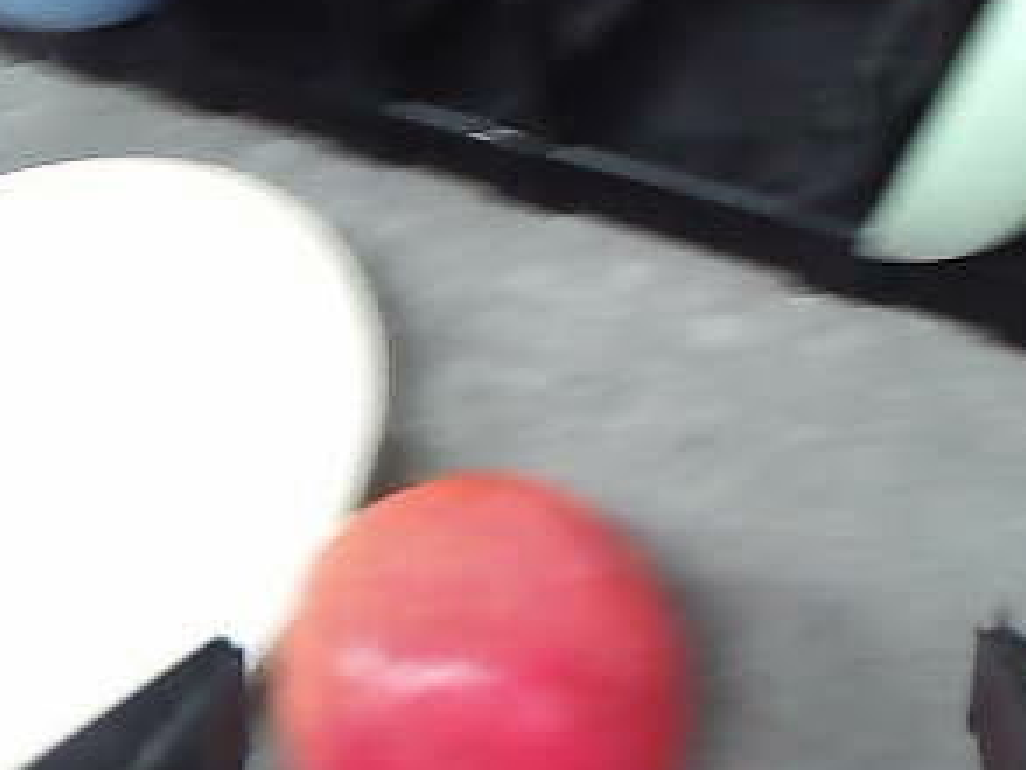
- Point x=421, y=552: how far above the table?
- 69 millimeters
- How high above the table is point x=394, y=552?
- 69 millimeters
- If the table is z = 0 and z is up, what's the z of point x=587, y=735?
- 55 millimeters
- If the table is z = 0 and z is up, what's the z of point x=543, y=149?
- 20 millimeters
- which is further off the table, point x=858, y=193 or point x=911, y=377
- point x=858, y=193
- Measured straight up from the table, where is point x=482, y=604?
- 69 millimeters
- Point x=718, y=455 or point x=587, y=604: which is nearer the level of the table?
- point x=718, y=455
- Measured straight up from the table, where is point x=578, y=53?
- 27 millimeters
